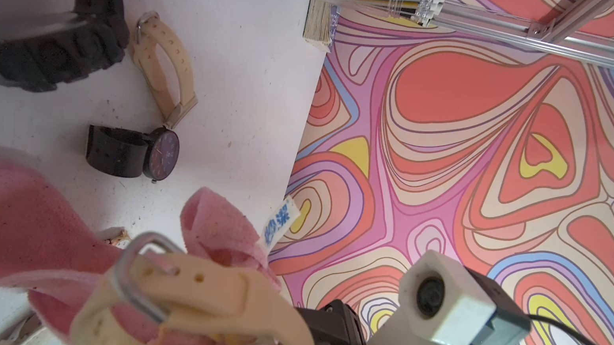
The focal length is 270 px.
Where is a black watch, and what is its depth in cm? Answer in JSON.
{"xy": [125, 153], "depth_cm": 17.0}
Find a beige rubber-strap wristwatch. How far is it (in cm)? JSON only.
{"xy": [154, 35], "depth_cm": 16.9}
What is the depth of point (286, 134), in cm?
52.4
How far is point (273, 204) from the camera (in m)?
0.595
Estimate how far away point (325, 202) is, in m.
0.687
